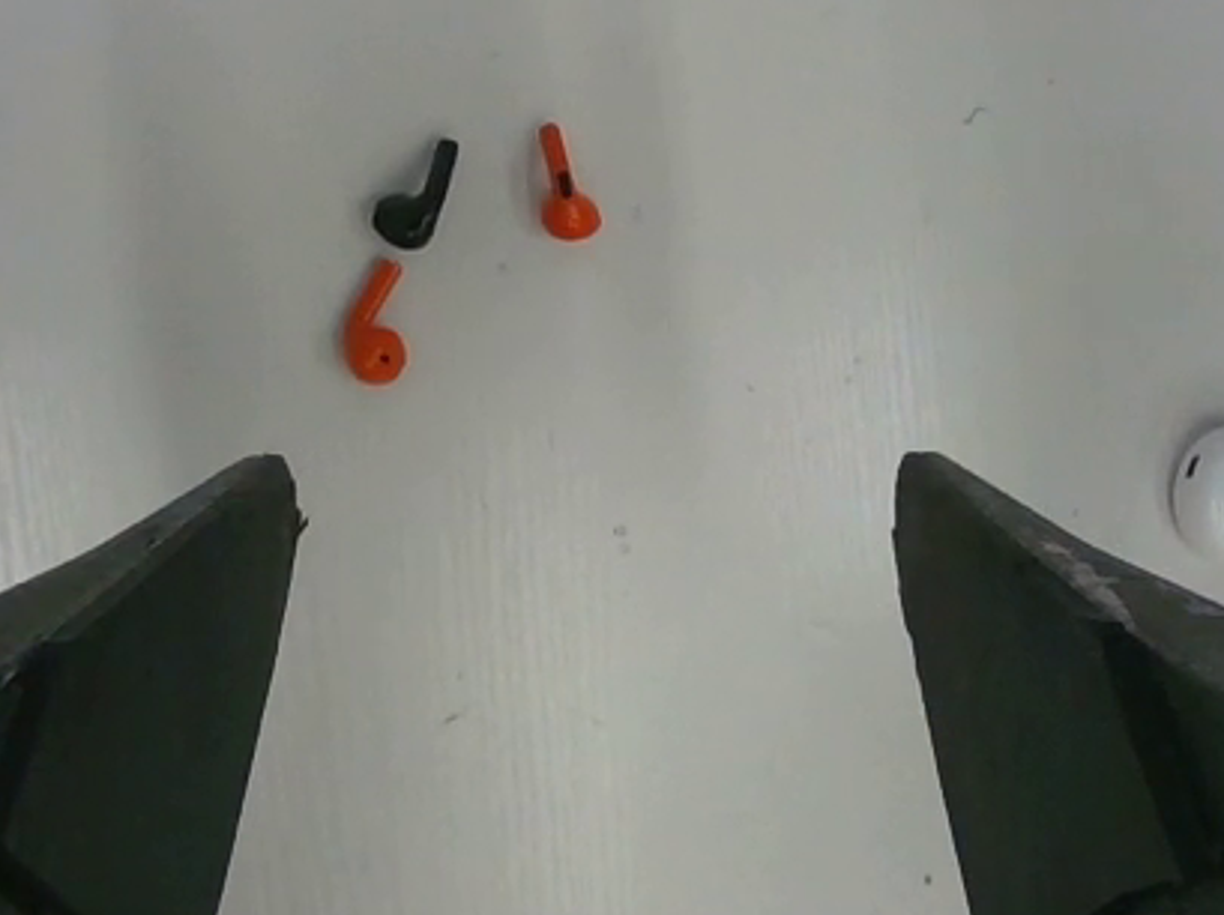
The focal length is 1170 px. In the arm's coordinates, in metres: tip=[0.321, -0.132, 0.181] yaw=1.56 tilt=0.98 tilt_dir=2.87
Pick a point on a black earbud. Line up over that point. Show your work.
Black earbud: at (405, 213)
Where the gripper would land: (366, 438)
Gap right in the image ≈ 0.007 m
Gap up in the image ≈ 0.058 m
Image right, in the arm's axes = (cos(yaw), sin(yaw)) = (cos(1.56), sin(1.56)) = (0.011, 1.000)
Image up, in the arm's axes = (-sin(yaw), cos(yaw)) = (-1.000, 0.011)
Move = gap right · image right + gap up · image up = 0.007 · (0.011, 1.000) + 0.058 · (-1.000, 0.011) = (-0.058, 0.008) m
Goal = tip + move = (0.321, -0.132) + (-0.058, 0.008) = (0.263, -0.124) m
Distance to move = √((-0.058)² + 0.008²) = 0.059 m
Lined up to begin with (within 0.02 m)? 0.059 ≥ 0.02, so no
